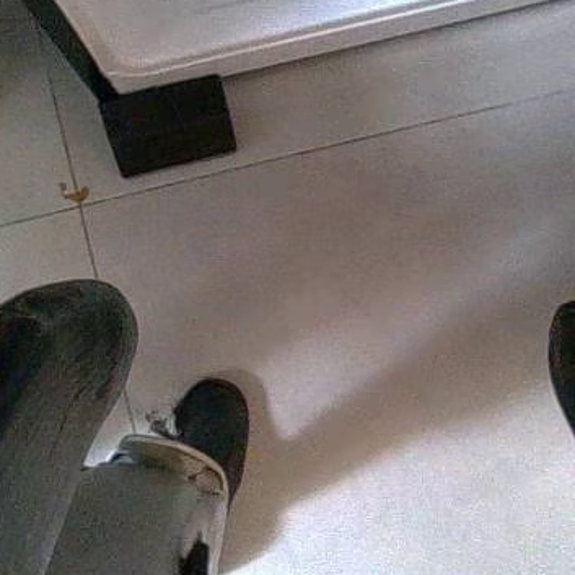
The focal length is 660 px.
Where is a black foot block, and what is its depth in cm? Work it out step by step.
Position in the image: (170, 126)
Endpoints: (110, 139), (229, 111)
Apparent size = √((229 - 110)² + (139 - 111)²) = 122 px
Physical size ≈ 11.4 cm
Distance = focal length × physical size / apparent size = 660 × 11.4 / 122 = 61.7 cm
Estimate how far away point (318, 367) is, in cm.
64.3
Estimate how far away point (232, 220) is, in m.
0.642
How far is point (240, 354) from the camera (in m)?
0.639
